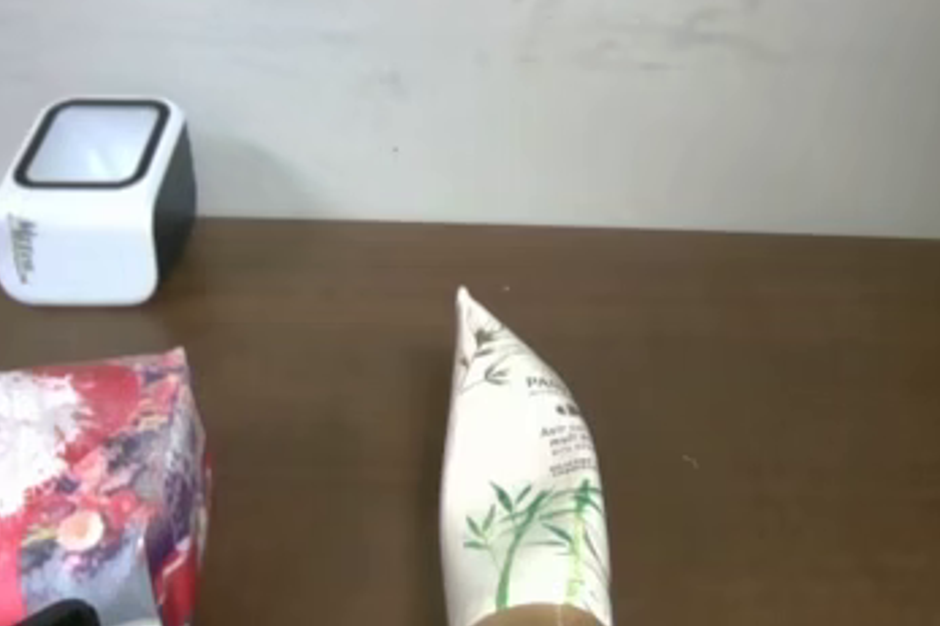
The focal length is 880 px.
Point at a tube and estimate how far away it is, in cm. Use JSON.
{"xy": [518, 499], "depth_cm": 29.5}
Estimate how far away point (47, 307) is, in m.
0.502
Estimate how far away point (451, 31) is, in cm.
57.0
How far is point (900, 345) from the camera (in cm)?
50.6
